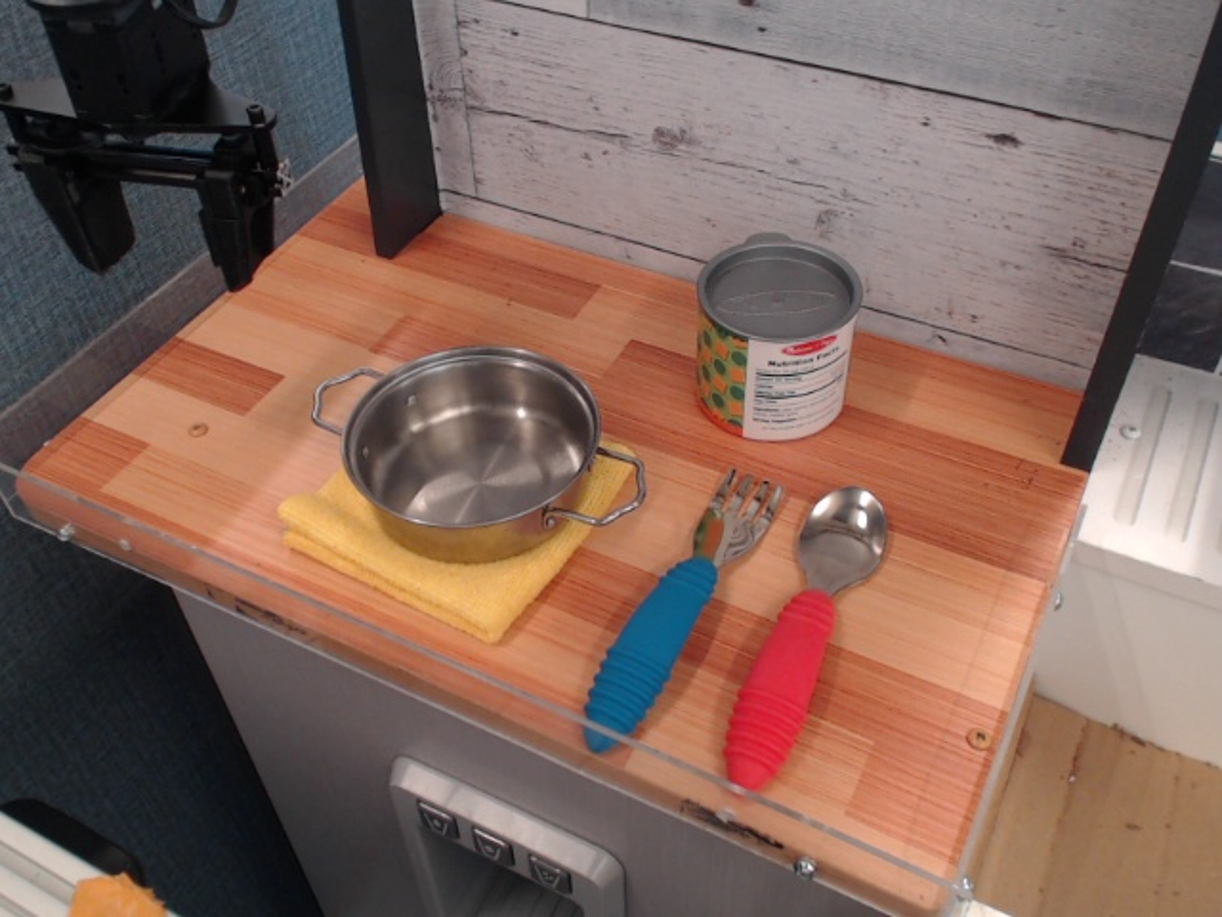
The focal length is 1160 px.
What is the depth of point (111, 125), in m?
0.382
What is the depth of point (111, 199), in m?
0.433
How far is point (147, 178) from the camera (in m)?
0.406
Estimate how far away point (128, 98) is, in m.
0.376
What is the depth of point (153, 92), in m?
0.379
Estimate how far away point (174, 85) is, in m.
0.391
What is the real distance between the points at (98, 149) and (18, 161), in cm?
3.1
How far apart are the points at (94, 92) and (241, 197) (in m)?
0.055
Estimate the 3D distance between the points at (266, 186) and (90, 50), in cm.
6.6
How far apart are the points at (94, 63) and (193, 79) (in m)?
0.040
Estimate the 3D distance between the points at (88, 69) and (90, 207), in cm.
6.4
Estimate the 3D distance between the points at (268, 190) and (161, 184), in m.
0.040
